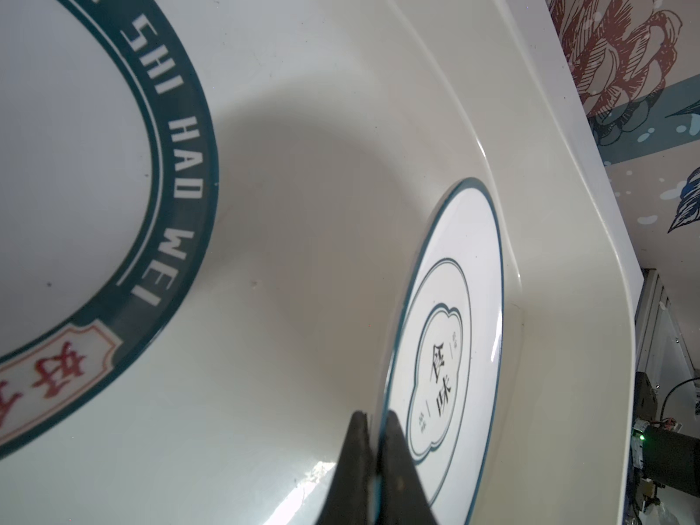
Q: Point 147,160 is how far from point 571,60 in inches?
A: 23.2in
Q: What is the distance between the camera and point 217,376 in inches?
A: 5.8in
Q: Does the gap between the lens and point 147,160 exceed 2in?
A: yes
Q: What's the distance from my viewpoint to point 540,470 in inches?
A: 8.0in
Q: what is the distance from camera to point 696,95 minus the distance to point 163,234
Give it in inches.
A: 9.4in
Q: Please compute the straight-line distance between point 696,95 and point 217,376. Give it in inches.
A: 24.6in
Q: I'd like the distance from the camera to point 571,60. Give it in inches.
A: 17.0in
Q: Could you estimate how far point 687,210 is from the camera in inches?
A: 17.0in
